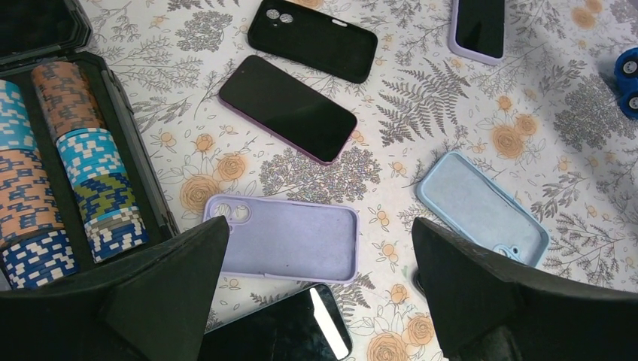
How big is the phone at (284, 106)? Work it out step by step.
Actual size ≈ 14.6 cm
Edge pixels: (231, 74), (344, 143)
Apparent size = sqrt((344 - 231)^2 + (143 - 74)^2) = 132 px
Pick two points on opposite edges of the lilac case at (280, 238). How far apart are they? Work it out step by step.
Actual size ≈ 7.6 cm
Edge pixels: (277, 278), (283, 200)
Apparent size = sqrt((283 - 277)^2 + (278 - 200)^2) = 78 px
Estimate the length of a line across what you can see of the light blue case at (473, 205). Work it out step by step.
Actual size ≈ 15.2 cm
Edge pixels: (431, 170), (539, 260)
Apparent size = sqrt((539 - 431)^2 + (260 - 170)^2) = 141 px
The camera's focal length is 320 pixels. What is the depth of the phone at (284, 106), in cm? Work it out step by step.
Distance = focal length * actual size / apparent size = 320 * 14.6 / 132 = 35.4 cm
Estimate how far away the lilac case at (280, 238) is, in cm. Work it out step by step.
Distance = focal length * actual size / apparent size = 320 * 7.6 / 78 = 31.2 cm
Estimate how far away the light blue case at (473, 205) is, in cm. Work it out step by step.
Distance = focal length * actual size / apparent size = 320 * 15.2 / 141 = 34.5 cm
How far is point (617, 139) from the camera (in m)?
0.430
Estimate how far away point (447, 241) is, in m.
0.108
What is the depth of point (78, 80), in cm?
27.3
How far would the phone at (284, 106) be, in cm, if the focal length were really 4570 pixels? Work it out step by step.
Distance = focal length * actual size / apparent size = 4570 * 14.6 / 132 = 505.5 cm
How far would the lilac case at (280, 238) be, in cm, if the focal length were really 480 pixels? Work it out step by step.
Distance = focal length * actual size / apparent size = 480 * 7.6 / 78 = 46.8 cm
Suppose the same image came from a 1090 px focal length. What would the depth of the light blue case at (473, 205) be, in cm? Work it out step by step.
Distance = focal length * actual size / apparent size = 1090 * 15.2 / 141 = 117.5 cm
